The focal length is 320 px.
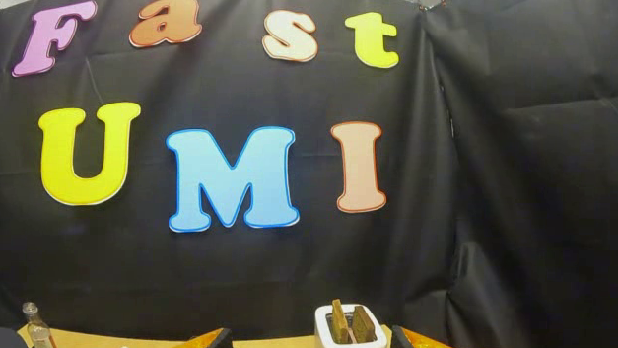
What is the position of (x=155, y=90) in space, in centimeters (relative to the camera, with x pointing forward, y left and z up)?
(82.8, 45.2, 29.1)

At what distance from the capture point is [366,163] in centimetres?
98.7

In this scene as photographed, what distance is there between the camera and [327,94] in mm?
1002

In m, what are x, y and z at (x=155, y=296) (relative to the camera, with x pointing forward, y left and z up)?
(0.754, 0.439, -0.382)

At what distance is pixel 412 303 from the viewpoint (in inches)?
36.56

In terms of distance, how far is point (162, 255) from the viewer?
0.778 m

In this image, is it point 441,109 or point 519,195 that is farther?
point 441,109

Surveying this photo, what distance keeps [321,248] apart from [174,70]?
757mm

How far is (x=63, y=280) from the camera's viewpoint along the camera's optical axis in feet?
2.226

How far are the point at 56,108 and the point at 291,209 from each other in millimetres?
825

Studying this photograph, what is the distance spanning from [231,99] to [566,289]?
3.756 ft

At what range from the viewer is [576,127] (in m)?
0.626

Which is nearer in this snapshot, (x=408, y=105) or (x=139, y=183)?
(x=139, y=183)

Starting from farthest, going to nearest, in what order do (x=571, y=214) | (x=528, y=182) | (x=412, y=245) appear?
(x=412, y=245) → (x=528, y=182) → (x=571, y=214)

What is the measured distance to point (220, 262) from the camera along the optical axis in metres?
0.818

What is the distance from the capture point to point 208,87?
34.64 inches

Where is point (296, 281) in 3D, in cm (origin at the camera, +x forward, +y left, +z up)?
(86.6, 3.8, -35.2)

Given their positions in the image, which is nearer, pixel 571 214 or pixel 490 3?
pixel 571 214

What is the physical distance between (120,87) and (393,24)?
1.085m

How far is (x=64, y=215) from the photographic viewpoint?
708 millimetres

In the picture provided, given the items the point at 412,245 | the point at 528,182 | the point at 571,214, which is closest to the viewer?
the point at 571,214

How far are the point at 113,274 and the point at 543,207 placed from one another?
1248mm

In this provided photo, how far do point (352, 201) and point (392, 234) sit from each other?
0.191 m
